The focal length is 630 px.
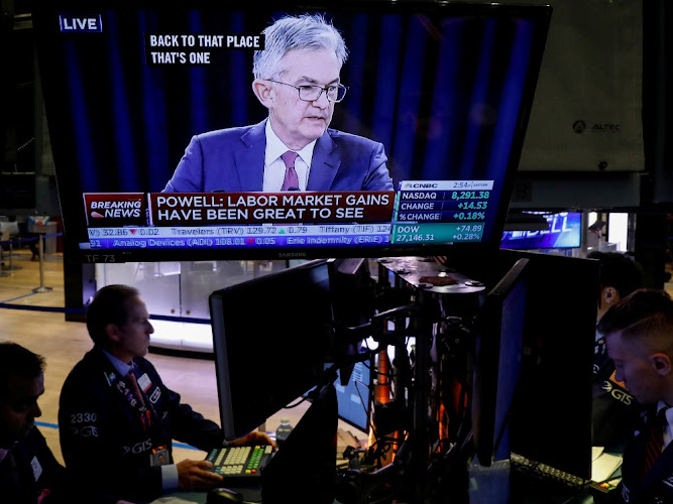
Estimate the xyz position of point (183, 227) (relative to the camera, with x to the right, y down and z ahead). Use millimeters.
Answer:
(-422, -68, 1738)

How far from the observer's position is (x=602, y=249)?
6780 millimetres

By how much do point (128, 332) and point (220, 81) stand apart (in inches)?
50.1

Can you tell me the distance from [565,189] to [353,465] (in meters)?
1.21

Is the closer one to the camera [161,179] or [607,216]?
[161,179]

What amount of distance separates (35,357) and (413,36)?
1.63 meters

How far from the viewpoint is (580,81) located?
199 centimetres

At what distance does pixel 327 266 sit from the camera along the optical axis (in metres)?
2.19

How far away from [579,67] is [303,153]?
3.13ft

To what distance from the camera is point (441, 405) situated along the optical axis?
2389 mm

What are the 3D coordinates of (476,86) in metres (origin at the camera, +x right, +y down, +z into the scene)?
(0.37, -0.44, 1.68)

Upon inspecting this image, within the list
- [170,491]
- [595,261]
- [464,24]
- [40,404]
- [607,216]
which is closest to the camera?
[464,24]

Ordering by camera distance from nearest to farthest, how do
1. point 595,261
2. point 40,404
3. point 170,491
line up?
point 595,261, point 170,491, point 40,404

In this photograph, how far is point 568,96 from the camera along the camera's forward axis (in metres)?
1.99

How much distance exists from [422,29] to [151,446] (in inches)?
73.2

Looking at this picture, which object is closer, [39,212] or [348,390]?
[39,212]

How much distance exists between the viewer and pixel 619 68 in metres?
2.00

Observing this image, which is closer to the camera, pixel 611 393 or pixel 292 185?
pixel 292 185

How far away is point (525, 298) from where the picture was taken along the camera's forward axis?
207 cm

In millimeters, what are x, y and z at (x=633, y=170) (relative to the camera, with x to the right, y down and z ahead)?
(965, -264, 2057)

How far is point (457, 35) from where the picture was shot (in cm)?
161

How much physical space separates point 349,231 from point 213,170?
41 centimetres

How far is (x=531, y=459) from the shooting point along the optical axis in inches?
87.3
